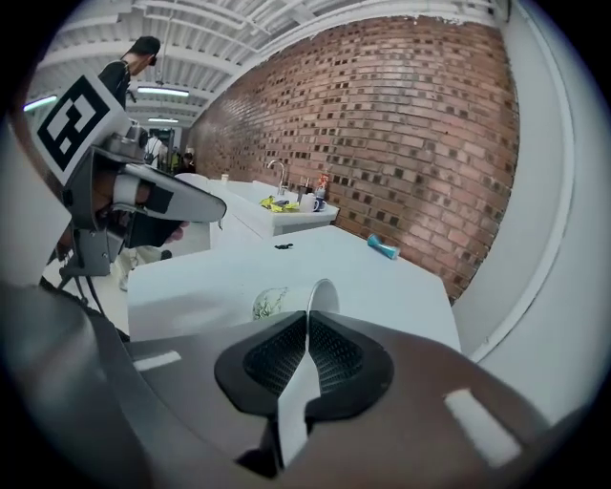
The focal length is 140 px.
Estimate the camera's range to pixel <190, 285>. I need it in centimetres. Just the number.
20.3
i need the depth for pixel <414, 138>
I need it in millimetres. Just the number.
518
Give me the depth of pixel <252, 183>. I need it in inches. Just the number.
52.0
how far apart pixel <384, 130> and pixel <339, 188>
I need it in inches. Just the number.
16.5
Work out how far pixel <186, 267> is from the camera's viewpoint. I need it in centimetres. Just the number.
23.4
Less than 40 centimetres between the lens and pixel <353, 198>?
No.
